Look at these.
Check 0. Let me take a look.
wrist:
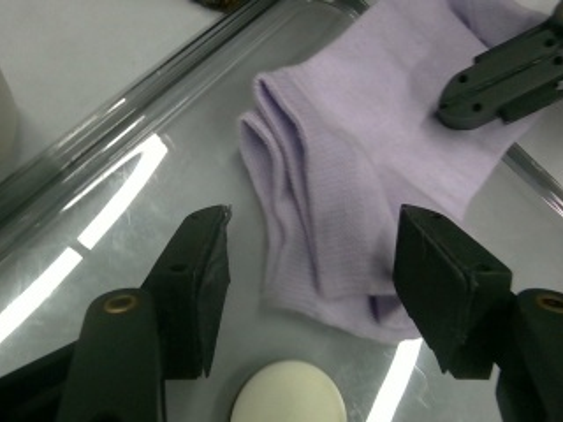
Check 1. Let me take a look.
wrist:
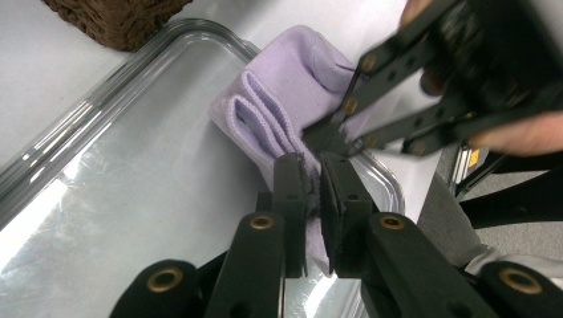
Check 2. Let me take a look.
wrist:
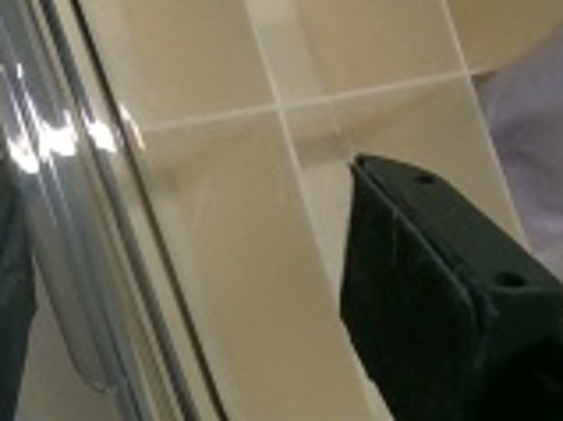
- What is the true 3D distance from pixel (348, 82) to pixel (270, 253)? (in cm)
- 7.2 cm
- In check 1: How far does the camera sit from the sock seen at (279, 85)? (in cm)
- 15.1 cm
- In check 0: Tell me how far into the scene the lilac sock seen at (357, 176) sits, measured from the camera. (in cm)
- 10.5 cm
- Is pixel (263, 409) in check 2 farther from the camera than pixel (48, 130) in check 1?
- yes
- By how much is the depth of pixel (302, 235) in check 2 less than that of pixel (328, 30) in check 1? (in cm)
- 6.3 cm
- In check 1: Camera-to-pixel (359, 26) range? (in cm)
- 23.9 cm
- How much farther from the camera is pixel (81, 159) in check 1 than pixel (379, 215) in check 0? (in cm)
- 3.1 cm
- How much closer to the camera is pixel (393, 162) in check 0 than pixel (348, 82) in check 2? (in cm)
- 8.7 cm
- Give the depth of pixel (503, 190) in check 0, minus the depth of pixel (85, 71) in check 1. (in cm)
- 2.2 cm
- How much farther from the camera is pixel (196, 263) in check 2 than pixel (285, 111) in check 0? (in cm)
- 8.0 cm
